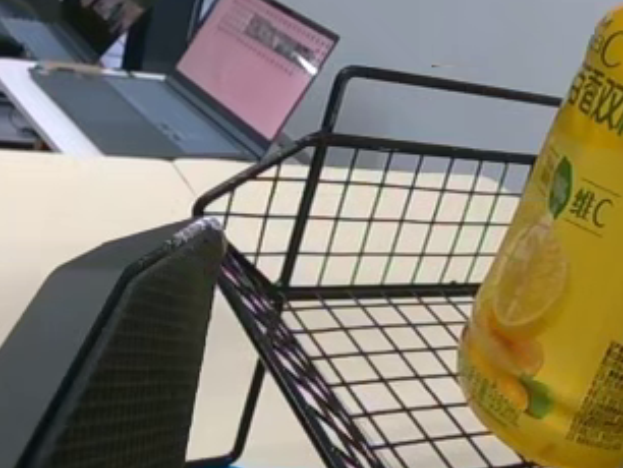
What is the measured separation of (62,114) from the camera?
1048 mm

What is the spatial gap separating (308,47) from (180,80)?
0.778ft

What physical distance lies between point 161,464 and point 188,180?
658mm

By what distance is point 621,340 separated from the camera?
190mm

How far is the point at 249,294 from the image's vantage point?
22.1 cm

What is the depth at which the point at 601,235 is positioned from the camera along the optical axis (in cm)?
18.7

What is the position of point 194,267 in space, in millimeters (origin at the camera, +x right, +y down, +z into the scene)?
(-13, 4, 95)

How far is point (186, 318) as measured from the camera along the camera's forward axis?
0.306ft

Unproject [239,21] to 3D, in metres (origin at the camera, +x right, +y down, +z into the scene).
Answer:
(-0.103, -0.307, 1.160)

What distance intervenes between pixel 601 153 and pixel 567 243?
25 mm

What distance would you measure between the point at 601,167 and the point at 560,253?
0.025m

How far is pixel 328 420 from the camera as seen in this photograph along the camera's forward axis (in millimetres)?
168

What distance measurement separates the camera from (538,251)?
20.4 centimetres

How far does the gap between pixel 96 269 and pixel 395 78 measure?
17.4 centimetres

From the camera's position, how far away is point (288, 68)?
1.069m

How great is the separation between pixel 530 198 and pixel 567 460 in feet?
0.243

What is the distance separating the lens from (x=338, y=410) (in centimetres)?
18.4

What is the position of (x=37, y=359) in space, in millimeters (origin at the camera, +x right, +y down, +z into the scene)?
(-22, 10, 70)
